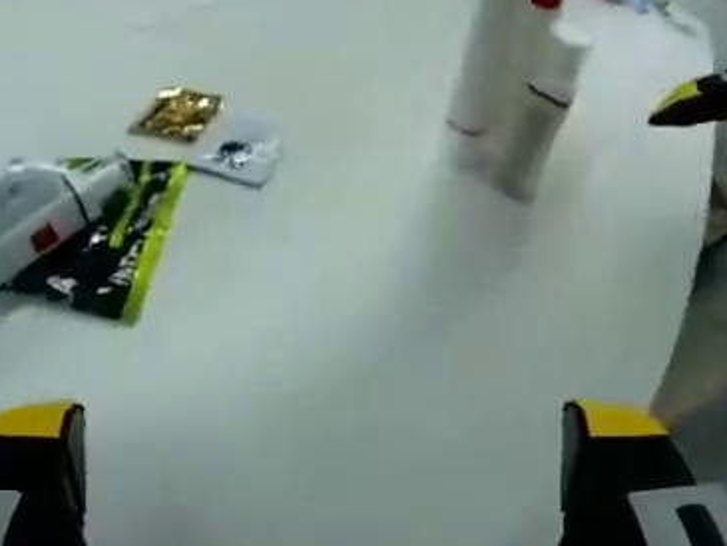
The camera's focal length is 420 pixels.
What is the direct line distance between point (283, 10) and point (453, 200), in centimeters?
33.6 centimeters
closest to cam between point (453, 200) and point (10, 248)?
Point (10, 248)
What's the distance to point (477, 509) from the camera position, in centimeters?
16.9 centimeters
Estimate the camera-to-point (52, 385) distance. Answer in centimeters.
16.6 centimeters
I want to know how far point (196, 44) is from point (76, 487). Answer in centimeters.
41.7 centimeters
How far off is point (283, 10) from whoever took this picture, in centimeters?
42.5 centimeters
